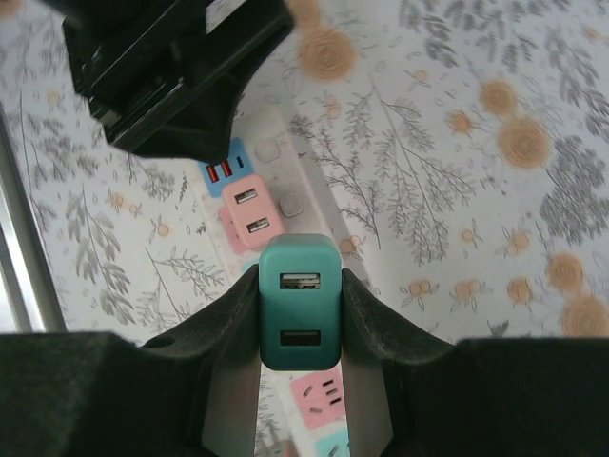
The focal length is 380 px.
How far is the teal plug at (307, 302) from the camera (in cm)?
11.9
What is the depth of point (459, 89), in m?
0.300
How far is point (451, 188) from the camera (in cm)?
29.3
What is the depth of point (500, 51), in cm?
30.4
